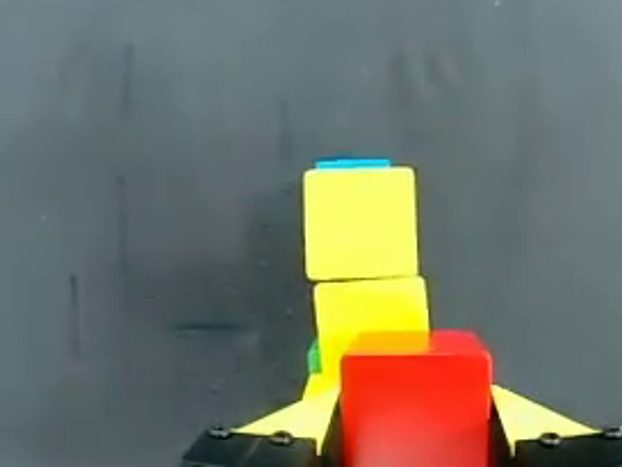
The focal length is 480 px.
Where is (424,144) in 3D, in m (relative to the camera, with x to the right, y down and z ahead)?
(0.054, -0.042, 0.221)

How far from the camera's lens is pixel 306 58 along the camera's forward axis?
22.8 centimetres

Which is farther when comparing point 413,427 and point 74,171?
point 74,171

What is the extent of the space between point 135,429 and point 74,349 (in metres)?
0.051

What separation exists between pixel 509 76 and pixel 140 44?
0.646 feet

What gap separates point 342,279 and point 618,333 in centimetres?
17.2

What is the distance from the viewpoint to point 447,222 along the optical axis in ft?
0.715

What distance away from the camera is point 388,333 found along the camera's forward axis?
12.3cm

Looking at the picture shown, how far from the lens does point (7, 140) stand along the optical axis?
9.30 inches

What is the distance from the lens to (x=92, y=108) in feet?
0.767

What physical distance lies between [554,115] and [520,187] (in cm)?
4.5

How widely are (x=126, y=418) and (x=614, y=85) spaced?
1.035 ft

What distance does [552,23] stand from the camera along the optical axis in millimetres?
221

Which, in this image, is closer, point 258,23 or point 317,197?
point 317,197

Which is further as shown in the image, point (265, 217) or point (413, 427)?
point (265, 217)

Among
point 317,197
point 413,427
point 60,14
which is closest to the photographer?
point 413,427

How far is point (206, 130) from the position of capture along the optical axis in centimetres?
22.9

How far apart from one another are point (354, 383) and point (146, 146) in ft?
0.576

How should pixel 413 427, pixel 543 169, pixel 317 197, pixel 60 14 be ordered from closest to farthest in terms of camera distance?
pixel 413 427
pixel 317 197
pixel 543 169
pixel 60 14

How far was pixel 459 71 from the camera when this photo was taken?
0.222 m

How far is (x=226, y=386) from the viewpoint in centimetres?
22.0

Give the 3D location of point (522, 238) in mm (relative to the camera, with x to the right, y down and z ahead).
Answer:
(101, 3, 215)

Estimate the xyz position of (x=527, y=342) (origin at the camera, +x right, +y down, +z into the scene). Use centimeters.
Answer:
(10.3, 5.5, 21.1)
